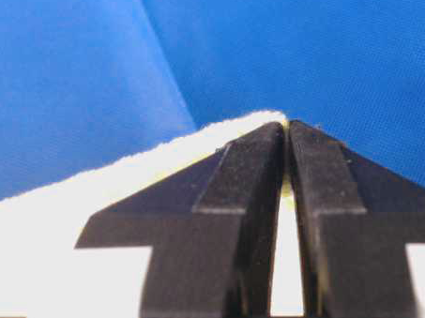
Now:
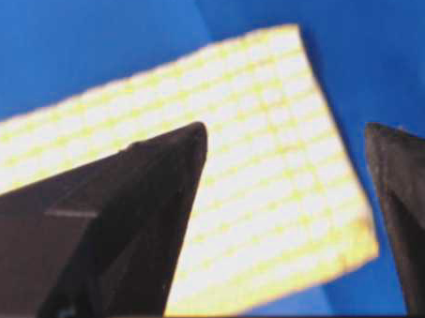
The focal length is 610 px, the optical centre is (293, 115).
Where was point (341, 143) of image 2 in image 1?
hidden
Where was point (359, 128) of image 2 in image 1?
hidden
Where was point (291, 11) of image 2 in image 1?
[275, 28]
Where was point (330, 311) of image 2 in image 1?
out of view
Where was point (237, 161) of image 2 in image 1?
hidden
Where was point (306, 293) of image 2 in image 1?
out of view
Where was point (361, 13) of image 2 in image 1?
[367, 26]
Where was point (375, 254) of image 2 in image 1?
out of view
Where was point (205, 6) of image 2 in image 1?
[163, 26]
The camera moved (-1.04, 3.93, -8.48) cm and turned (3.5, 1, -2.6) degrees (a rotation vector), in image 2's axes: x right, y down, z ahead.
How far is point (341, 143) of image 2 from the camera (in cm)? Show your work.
In image 1: hidden, so can't triangulate
Depth ≈ 32.8 cm
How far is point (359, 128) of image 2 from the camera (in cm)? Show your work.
In image 1: hidden, so can't triangulate
Depth ≈ 33.6 cm
